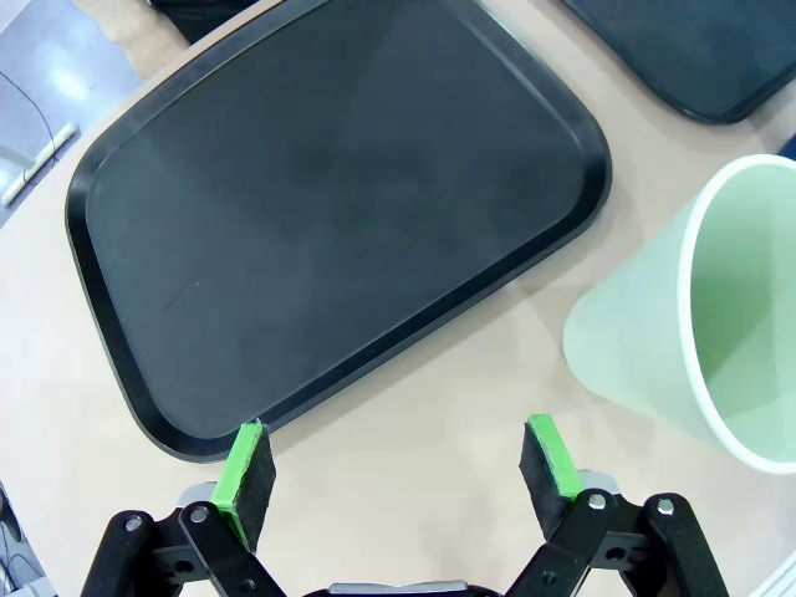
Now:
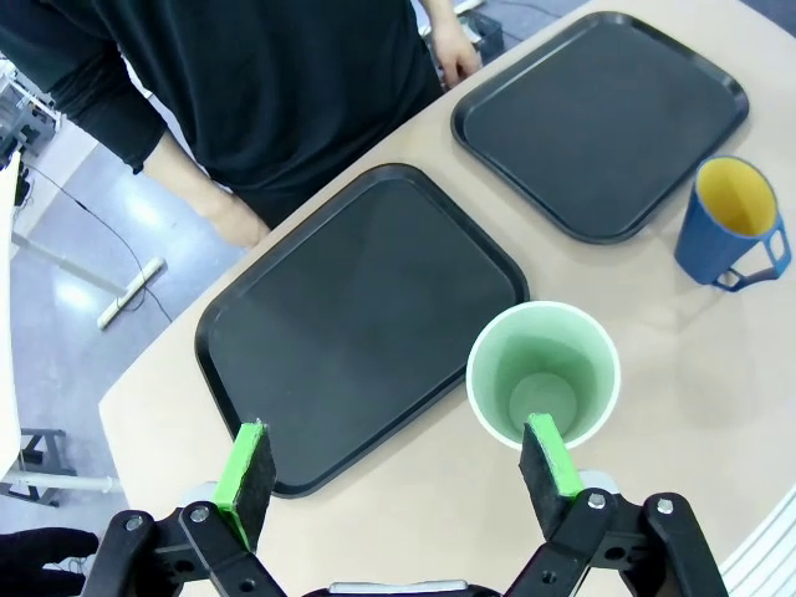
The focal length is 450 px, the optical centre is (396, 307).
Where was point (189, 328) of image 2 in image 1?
[63, 184]
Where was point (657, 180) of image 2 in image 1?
[755, 68]
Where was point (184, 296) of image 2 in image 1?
hidden
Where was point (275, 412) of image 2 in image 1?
[175, 314]
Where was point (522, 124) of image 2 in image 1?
out of view
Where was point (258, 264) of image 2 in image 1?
[170, 82]
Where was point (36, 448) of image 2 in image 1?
out of view
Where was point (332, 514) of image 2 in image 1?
hidden
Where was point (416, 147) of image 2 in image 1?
out of view
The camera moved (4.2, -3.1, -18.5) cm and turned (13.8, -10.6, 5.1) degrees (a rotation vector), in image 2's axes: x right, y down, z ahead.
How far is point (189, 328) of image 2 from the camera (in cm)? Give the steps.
Match in image 1: (63, 184)
Lens distortion: too large to triangulate
Depth by eye: about 55.4 cm
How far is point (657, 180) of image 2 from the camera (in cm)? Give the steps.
Match in image 1: (755, 68)
Lens distortion: too large to triangulate
Depth by eye: about 41.4 cm
